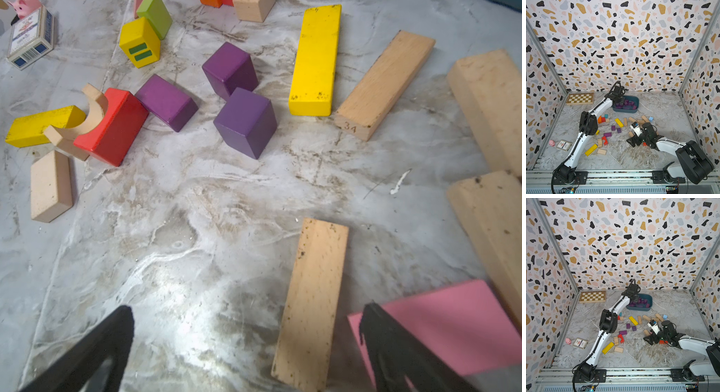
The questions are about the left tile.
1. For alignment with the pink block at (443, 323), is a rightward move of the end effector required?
Yep
